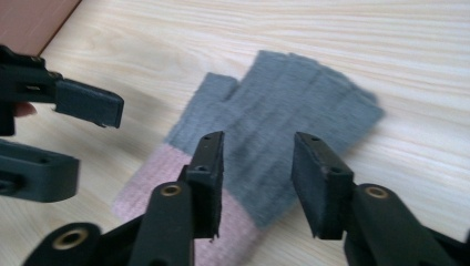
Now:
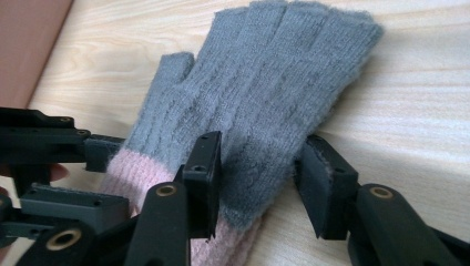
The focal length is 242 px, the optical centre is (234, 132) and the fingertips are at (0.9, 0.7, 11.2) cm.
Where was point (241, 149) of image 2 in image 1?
[270, 170]
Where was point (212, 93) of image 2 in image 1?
[253, 119]
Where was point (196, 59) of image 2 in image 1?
[239, 86]
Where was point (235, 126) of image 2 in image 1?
[268, 151]
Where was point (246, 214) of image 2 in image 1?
[267, 218]
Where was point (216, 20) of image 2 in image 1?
[260, 58]
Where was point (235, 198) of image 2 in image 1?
[260, 204]
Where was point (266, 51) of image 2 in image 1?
[301, 100]
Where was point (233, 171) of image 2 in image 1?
[262, 183]
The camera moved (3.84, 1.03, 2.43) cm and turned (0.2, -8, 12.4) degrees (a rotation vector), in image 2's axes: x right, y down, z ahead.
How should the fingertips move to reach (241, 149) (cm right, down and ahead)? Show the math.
Match in image 1: (270, 170)
Lens distortion: small
Corrected for the turn = (270, 170) rotated by (-0.2, 8, -12.4) degrees = (313, 160)
Parallax in x = 313 − 241 = 72 px
Pixels from centre = 313 − 234 = 79 px
Depth = (focal length × move right − pixels from centre × move ahead) ÷ parallax = (242 × 3.84 − 79 × 2.43) ÷ 72 = (929.28 − 191.97) ÷ 72 = 737.31 ÷ 72 = 10.2 cm
Right of the camera = (x − centre x) × depth ÷ focal length = (241 − 234) × 10.2 ÷ 242 = 0.3 cm
Down from the camera = (y − centre y) × depth ÷ focal length = (149 − 132) × 10.2 ÷ 242 = 0.7 cm
Offset = (right, down, depth) − fingertips = (0.3, 0.7, 10.2) − (0.9, 0.7, 11.2) = (-0.6, 0.0, -1.0) cm
Between the fingers? yes
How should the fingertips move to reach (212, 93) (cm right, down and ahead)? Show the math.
Match in image 1: (253, 119)
Lens distortion: small
Corrected for the turn = (253, 119) rotated by (-0.2, 8, -12.4) degrees = (284, 112)
Parallax in x = 284 − 212 = 72 px
Pixels from centre = 284 − 234 = 50 px
Depth = (focal length × move right − pixels from centre × move ahead) ÷ parallax = (242 × 3.84 − 50 × 2.43) ÷ 72 = (929.28 − 121.5) ÷ 72 = 807.78 ÷ 72 = 11.2 cm
Right of the camera = (x − centre x) × depth ÷ focal length = (212 − 234) × 11.2 ÷ 242 = -1.0 cm
Down from the camera = (y − centre y) × depth ÷ focal length = (93 − 132) × 11.2 ÷ 242 = -1.8 cm
Offset = (right, down, depth) − fingertips = (-1.0, -1.8, 11.2) − (0.9, 0.7, 11.2) = (-1.9, -2.5, 0.0) cm
Between the fingers? no
